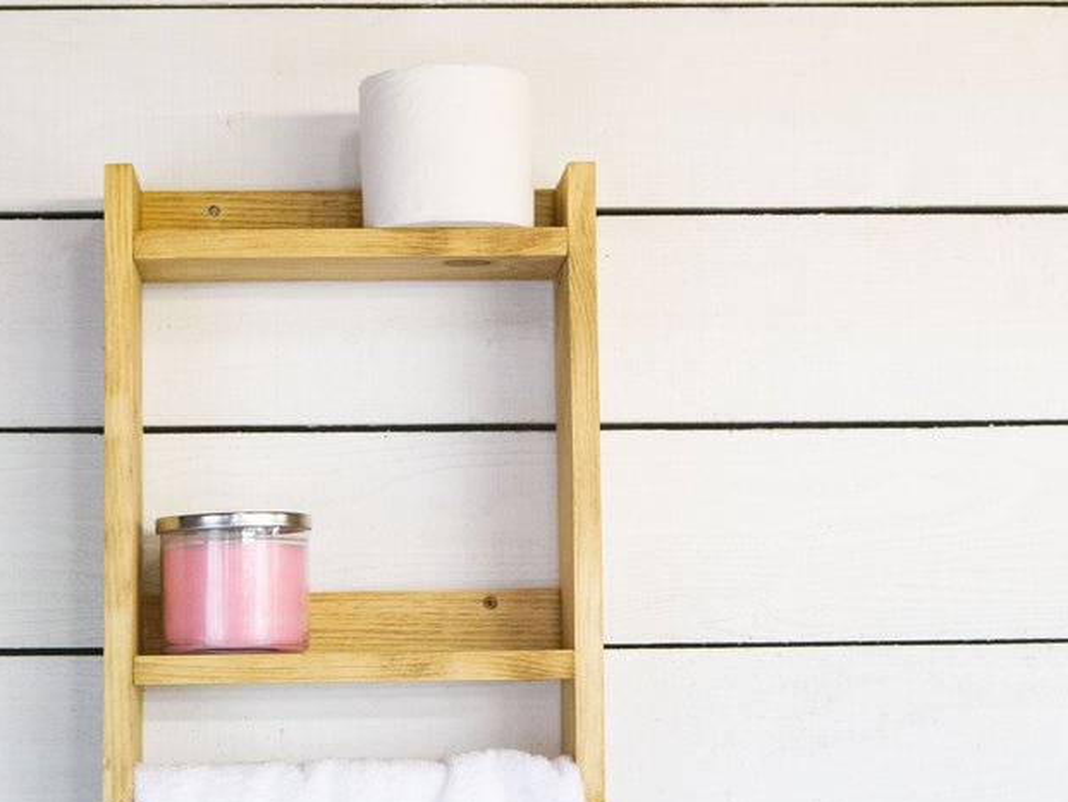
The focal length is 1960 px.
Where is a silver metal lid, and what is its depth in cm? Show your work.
Location: (234, 522)
Edge pixels: (155, 524), (312, 520)
Size in pixels = √((312 − 155)² + (524 − 520)²) = 157 px
Real size ≈ 10.1 cm
Distance from the camera = focal length × real size / size in pixels = 1960 × 10.1 / 157 = 126.1 cm
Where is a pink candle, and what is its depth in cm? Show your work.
Location: (234, 582)
Edge pixels: (162, 579), (306, 586)
Size in pixels = √((306 − 162)² + (586 − 579)²) = 144 px
Real size ≈ 9.3 cm
Distance from the camera = focal length × real size / size in pixels = 1960 × 9.3 / 144 = 126.6 cm
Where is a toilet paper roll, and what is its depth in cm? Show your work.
Location: (446, 147)
Edge pixels: (362, 145), (530, 150)
Size in pixels = √((530 − 362)² + (150 − 145)²) = 168 px
Real size ≈ 10.9 cm
Distance from the camera = focal length × real size / size in pixels = 1960 × 10.9 / 168 = 127.2 cm
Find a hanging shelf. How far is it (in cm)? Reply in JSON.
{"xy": [356, 618], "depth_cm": 135.4}
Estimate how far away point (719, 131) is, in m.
1.392
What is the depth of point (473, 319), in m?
1.379
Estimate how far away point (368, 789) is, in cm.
127.0
